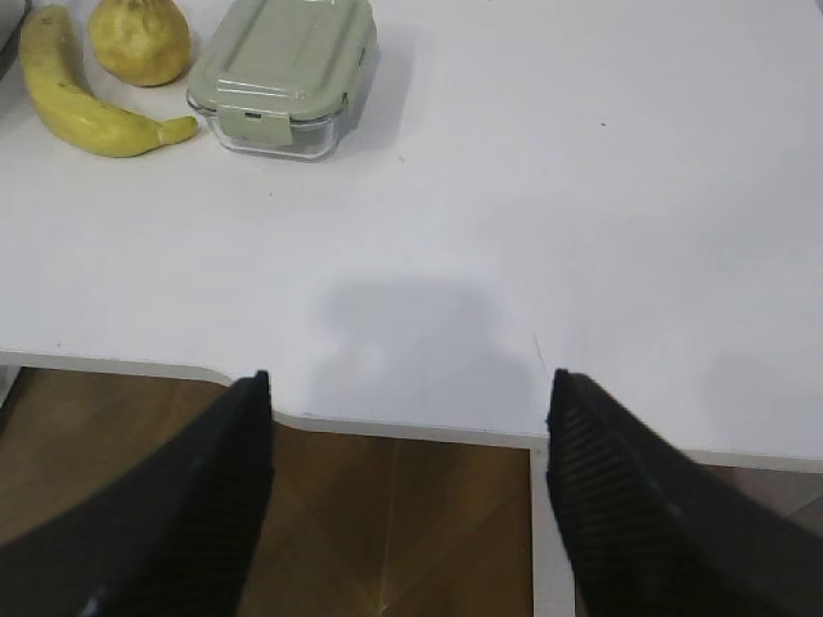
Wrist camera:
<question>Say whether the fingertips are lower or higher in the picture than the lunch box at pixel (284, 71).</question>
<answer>Lower.</answer>
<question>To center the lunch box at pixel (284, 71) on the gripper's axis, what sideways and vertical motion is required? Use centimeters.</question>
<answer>Left: 7.2 centimeters, up: 3.0 centimeters.</answer>
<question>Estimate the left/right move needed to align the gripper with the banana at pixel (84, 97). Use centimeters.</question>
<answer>Left: 20.8 centimeters.</answer>
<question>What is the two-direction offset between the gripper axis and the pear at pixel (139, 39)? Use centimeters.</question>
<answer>Left: 17.9 centimeters, up: 4.6 centimeters.</answer>
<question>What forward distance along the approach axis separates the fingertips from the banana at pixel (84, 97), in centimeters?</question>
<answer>34.2 centimeters.</answer>
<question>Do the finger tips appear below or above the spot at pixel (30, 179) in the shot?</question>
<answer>Below.</answer>
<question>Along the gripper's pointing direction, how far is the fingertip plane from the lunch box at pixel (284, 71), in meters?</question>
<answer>0.324 meters.</answer>
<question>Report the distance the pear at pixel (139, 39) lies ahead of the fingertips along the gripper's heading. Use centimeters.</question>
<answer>37.7 centimeters.</answer>
